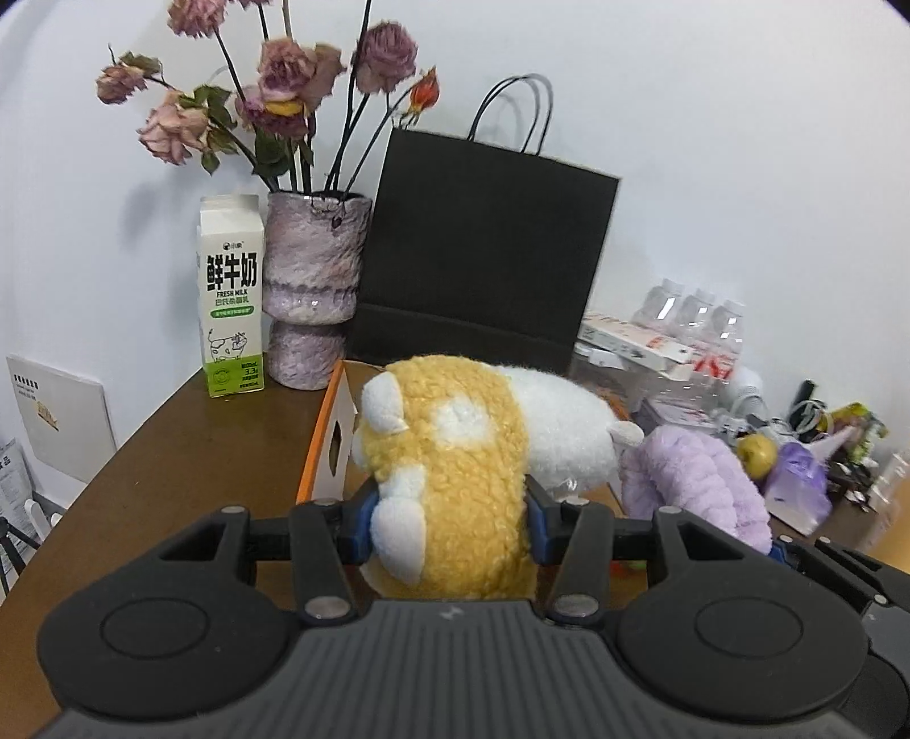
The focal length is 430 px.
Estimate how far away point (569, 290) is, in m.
0.459
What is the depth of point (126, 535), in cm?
25.8
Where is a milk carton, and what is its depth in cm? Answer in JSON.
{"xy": [228, 257], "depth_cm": 40.3}
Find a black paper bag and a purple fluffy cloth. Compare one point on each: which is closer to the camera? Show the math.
Black paper bag: at (482, 252), depth ~ 45.0 cm
Purple fluffy cloth: at (690, 470), depth ~ 15.9 cm
Comparison: 15.9 < 45.0
Answer: purple fluffy cloth
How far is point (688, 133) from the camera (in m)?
0.468
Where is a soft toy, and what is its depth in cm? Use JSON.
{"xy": [450, 437], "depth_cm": 12.9}
